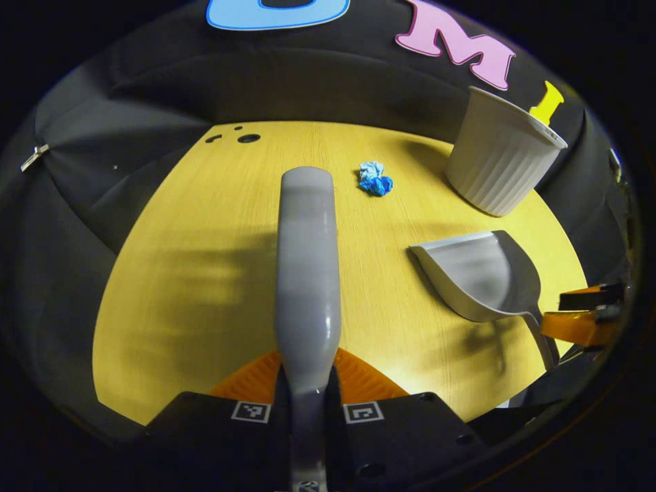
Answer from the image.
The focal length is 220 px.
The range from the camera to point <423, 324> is 8.2 inches.
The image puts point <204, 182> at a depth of 12.4 inches.
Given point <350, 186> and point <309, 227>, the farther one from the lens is point <350, 186>.
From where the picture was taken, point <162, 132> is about 14.4 inches away.
